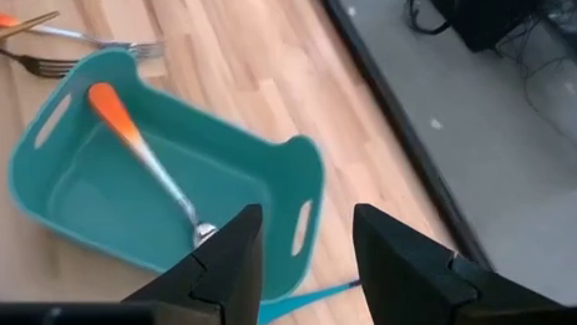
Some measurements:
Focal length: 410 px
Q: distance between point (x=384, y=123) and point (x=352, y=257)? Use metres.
Around 0.189 m.
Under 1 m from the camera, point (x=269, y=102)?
Yes.
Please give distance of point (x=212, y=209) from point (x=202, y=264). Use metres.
Around 0.293 m.
